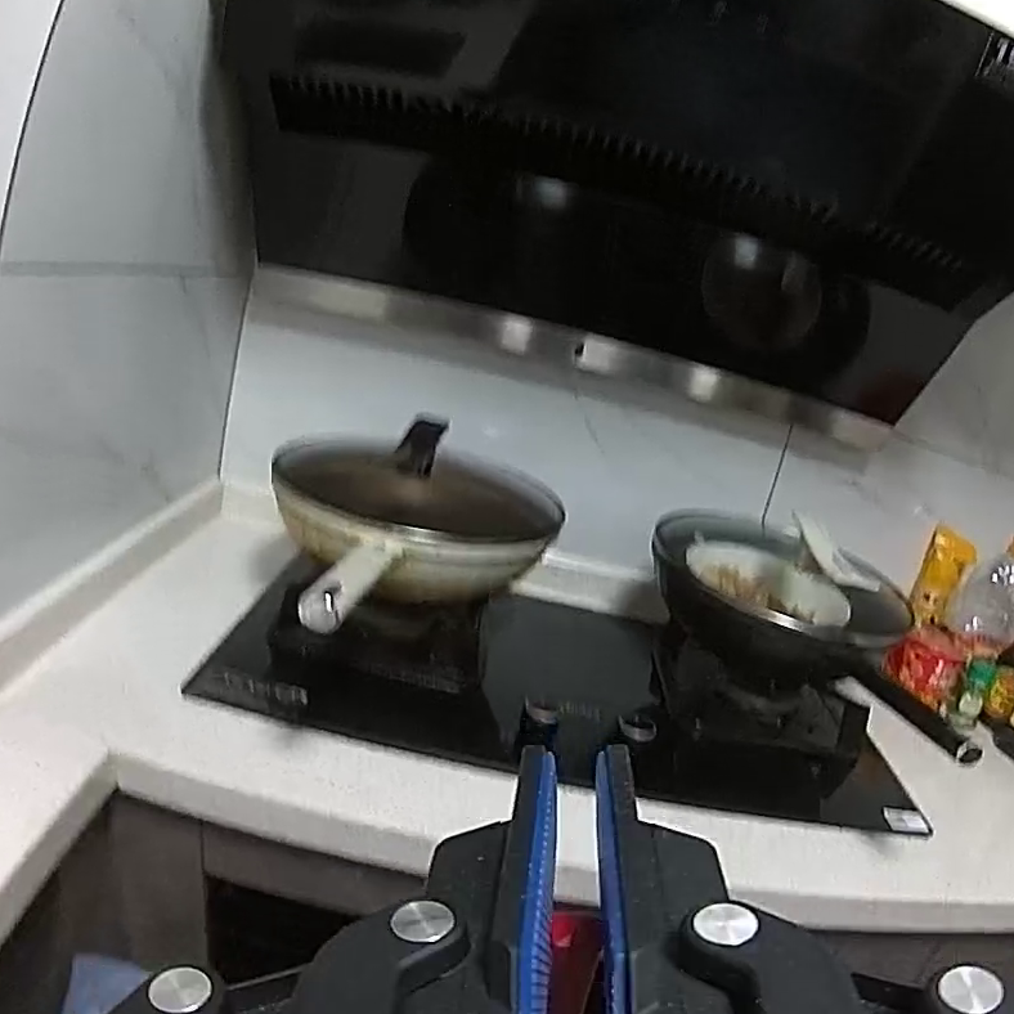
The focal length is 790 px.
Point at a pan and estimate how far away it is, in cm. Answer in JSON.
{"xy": [412, 524], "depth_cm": 74.1}
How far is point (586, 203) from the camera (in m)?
0.84
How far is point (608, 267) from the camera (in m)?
0.90
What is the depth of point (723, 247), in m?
0.86
